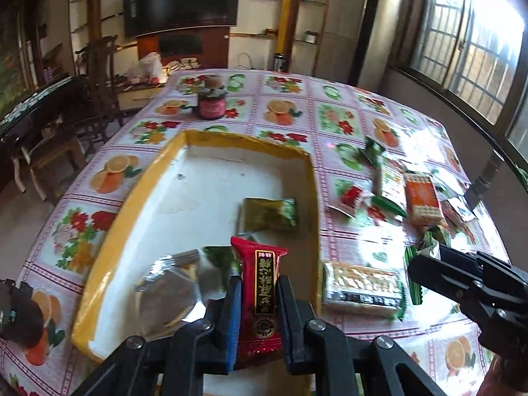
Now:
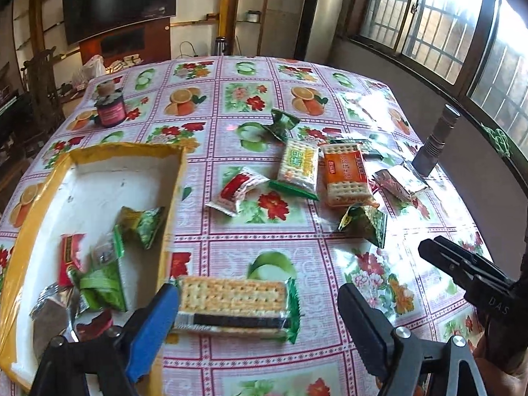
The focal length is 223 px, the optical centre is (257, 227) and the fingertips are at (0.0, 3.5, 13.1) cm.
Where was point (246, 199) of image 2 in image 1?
[359, 207]
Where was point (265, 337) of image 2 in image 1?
[383, 315]
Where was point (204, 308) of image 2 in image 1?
[347, 287]
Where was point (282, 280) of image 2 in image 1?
[395, 272]
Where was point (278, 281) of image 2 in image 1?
[393, 271]
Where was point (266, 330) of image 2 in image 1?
[389, 307]
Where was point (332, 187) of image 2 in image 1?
[416, 208]
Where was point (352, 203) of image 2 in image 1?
[430, 222]
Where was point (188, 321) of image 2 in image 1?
[335, 296]
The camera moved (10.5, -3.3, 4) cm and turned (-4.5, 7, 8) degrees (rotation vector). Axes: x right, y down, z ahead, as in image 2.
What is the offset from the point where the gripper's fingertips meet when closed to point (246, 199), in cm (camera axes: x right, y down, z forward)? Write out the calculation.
In image 1: (359, 207)
Lens distortion: too large to triangulate
Depth by eye ≈ 25.1 cm
Right of the camera = (x - centre x) · depth / focal length = (246 - 257) · 25.1 / 223 = -1.2 cm
Down from the camera = (y - centre y) · depth / focal length = (199 - 227) · 25.1 / 223 = -3.2 cm
Offset = (right, down, depth) - fingertips = (-1.2, -3.2, 25.1) - (0.0, 3.5, 13.1) = (-1.2, -6.7, 12.0) cm
Would closing now pinch that exact spot? no
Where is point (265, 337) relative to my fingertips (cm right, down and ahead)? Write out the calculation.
In image 1: (383, 315)
Lens distortion: too large to triangulate
Depth by eye ≈ 16.4 cm
Right of the camera ≈ 0.7 cm
Down from the camera ≈ 8.8 cm
Offset = (right, down, depth) - fingertips = (0.7, 8.8, 16.4) - (0.0, 3.5, 13.1) = (0.7, 5.3, 3.3) cm
Would closing now pinch that exact spot? no
